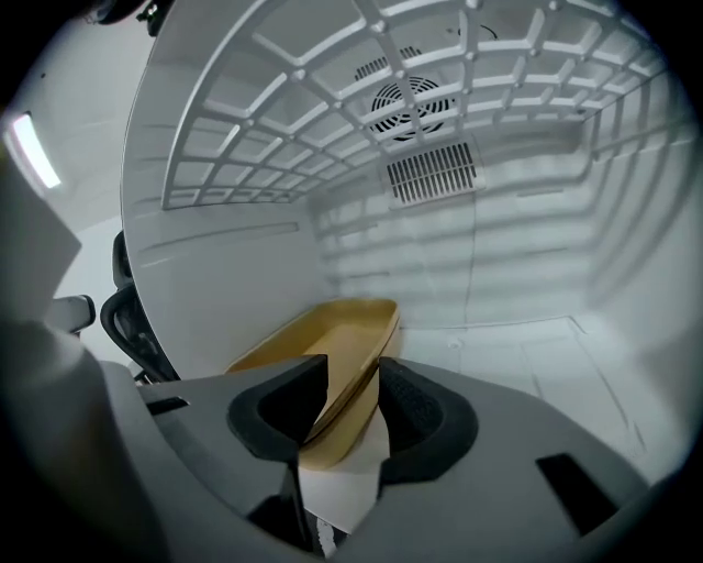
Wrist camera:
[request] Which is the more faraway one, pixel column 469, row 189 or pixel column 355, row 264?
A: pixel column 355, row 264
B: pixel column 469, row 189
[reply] A
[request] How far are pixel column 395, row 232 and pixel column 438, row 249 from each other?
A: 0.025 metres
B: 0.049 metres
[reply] B
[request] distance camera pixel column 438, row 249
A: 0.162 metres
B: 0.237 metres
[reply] A
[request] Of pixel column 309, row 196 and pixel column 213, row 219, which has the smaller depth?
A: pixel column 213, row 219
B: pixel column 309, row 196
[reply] A
